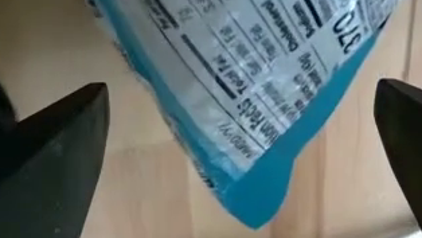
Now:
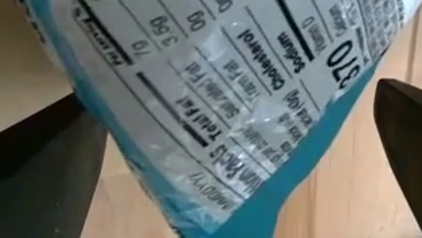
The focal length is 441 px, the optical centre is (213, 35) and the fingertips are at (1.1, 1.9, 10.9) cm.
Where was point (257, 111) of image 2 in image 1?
[276, 70]
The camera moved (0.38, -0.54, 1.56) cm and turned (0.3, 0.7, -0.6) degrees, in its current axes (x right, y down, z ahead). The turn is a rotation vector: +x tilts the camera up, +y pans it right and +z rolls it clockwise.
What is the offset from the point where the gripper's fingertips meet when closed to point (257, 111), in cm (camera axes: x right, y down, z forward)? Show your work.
In image 1: (276, 70)
Lens distortion: small
Corrected for the turn = (276, 70) rotated by (-0.3, -0.7, 0.6) degrees = (270, 73)
Shift in y = 73 - 111 = -38 px
Pixels from centre = 73 - 35 = 38 px
Depth = (focal length · move down - pixels from centre · move ahead) / shift = (441 · (-0.54) - 38 · 1.56) / (-38) = (-238.14 - 59.28) / (-38) = -297.42 / (-38) = 7.8 cm
Right of the camera = (x - centre x) · depth / focal length = (257 - 213) · 7.8 / 441 = 0.8 cm
Down from the camera = (y - centre y) · depth / focal length = (111 - 35) · 7.8 / 441 = 1.3 cm
From the fingertips = (right, down, depth) - fingertips = (0.8, 1.3, 7.8) - (1.1, 1.9, 10.9) = (-0.3, -0.6, -3.1) cm
Between the fingers? maybe
